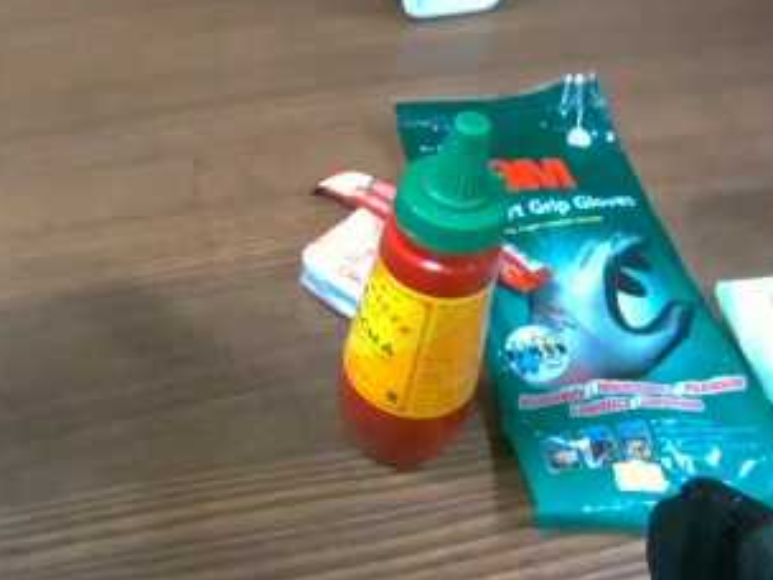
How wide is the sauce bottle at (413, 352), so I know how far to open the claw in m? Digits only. 0.047
